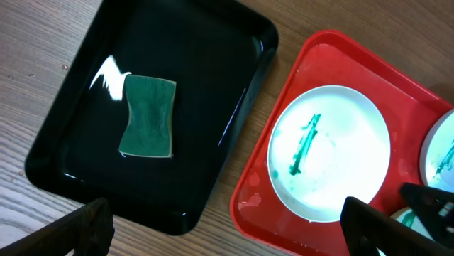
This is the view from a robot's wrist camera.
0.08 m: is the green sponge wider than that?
no
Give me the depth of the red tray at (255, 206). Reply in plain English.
0.315 m from the camera.
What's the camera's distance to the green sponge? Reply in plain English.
The green sponge sits about 0.256 m away.
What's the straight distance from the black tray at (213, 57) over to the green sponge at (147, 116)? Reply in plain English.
That's roughly 0.110 m.
